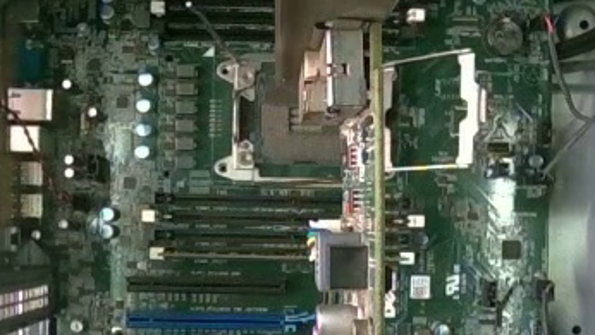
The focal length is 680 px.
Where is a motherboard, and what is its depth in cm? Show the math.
Position in the image: (183, 196)
Opposite edges: (34, 233), (546, 225)
Size in the image = sqrt((546 - 34)^2 + (233 - 225)^2) = 512 px
Physical size: about 29.7 cm
Depth = focal length * physical size / size in the image = 680 * 29.7 / 512 = 39.4 cm
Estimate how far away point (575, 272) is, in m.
0.409
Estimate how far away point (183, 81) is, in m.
0.387
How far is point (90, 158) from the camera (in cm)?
37.9
